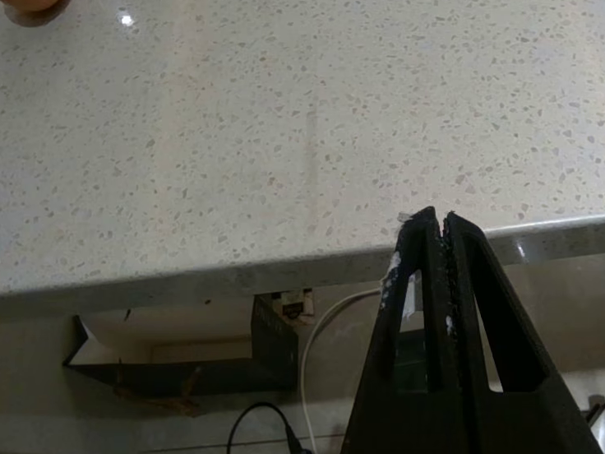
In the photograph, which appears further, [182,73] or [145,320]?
[145,320]

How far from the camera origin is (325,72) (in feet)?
0.96

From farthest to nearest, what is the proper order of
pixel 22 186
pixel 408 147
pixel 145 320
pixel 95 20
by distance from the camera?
1. pixel 145 320
2. pixel 95 20
3. pixel 22 186
4. pixel 408 147

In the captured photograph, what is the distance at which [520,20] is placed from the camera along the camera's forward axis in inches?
10.81

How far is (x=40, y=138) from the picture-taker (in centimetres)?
32.6

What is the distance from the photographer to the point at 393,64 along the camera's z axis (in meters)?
0.28

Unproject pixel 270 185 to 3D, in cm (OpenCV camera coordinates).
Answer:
(-1.4, -2.0, 27.0)

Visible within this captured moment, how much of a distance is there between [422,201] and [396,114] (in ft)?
0.17

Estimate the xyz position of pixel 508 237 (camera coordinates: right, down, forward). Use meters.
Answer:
(0.092, 0.004, 0.226)

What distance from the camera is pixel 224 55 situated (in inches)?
12.52

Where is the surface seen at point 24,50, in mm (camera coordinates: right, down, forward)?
(-168, -108, 365)

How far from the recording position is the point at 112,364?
3.313ft

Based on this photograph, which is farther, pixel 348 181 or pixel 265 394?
pixel 265 394

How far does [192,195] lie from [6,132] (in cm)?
13.0

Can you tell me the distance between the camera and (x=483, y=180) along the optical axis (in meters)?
0.24

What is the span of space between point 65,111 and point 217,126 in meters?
0.10

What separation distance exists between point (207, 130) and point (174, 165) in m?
0.03

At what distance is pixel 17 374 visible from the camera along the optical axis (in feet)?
2.98

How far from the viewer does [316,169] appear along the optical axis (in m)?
0.27

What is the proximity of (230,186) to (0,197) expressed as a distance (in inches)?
5.08

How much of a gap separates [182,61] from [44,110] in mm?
84

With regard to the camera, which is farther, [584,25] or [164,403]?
[164,403]

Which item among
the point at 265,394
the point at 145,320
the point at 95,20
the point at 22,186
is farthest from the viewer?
the point at 265,394
